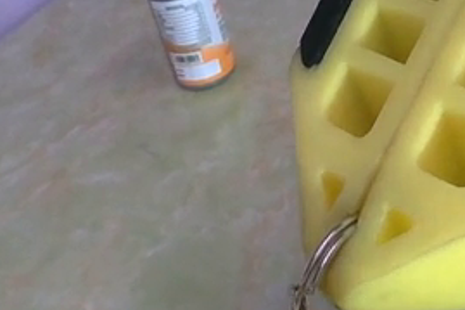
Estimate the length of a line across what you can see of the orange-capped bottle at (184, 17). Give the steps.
Real size ≈ 4.9 cm
Edges: (158, 25), (218, 7)
Size in the image = √((218 - 158)² + (25 - 7)²) = 63 px
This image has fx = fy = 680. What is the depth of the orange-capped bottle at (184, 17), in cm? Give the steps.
Depth = focal length × real size / size in the image = 680 × 4.9 / 63 = 52.9 cm
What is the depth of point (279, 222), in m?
0.420
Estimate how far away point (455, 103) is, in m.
0.097
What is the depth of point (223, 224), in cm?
42.9
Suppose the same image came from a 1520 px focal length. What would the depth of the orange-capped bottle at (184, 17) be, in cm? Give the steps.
Depth = focal length × real size / size in the image = 1520 × 4.9 / 63 = 118.2 cm
